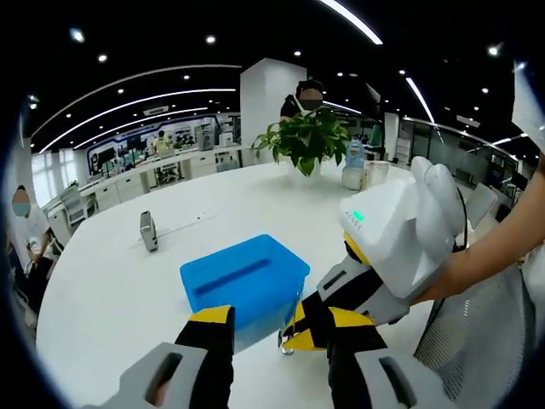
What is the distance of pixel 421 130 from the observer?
13.048 ft

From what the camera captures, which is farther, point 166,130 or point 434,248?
point 166,130

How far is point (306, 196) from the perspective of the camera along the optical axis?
638 mm

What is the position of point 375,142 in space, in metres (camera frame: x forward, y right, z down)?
(1.618, 1.022, -0.835)

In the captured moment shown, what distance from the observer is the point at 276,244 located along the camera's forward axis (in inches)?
12.13

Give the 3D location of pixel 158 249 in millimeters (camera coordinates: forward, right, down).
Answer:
(366, -306, 73)

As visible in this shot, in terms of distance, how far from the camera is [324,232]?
1.408ft

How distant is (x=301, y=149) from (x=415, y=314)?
0.62 m

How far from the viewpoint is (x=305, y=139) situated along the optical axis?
56.3 cm

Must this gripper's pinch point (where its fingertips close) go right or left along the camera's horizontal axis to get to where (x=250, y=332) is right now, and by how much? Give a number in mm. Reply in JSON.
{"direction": "left", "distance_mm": 45}

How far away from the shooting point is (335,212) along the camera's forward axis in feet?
1.71

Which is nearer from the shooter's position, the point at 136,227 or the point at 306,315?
the point at 306,315

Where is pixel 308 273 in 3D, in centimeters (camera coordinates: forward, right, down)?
(24.8, 3.9, 7.7)

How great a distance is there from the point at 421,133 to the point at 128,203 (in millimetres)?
6895

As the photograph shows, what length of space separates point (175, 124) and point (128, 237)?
508.3 cm

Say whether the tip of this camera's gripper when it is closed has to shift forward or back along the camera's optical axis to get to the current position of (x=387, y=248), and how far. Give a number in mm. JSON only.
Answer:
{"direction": "back", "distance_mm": 41}

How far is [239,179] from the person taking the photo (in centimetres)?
86.7

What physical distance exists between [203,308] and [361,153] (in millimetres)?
741

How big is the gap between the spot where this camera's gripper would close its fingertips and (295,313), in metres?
0.07

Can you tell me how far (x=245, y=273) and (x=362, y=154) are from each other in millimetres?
651

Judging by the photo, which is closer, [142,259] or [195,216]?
[142,259]

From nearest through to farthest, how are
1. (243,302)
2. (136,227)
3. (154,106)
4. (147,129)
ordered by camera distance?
(243,302)
(136,227)
(154,106)
(147,129)

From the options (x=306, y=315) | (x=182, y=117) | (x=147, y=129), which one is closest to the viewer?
(x=306, y=315)

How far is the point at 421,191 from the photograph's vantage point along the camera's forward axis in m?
0.07

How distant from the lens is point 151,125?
3.42 m

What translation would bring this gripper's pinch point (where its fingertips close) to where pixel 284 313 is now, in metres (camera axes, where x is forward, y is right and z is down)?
(0.119, 0.001, 0.078)

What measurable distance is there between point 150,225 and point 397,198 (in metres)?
0.46
